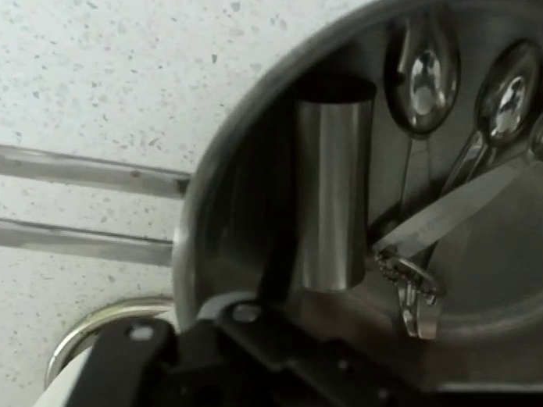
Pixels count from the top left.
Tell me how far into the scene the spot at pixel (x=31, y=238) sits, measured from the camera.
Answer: Roughly 290 millimetres from the viewpoint.
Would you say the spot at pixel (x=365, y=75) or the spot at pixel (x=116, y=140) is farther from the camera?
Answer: I'd go with the spot at pixel (x=116, y=140).
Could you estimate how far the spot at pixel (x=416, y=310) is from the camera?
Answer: Approximately 252 millimetres.
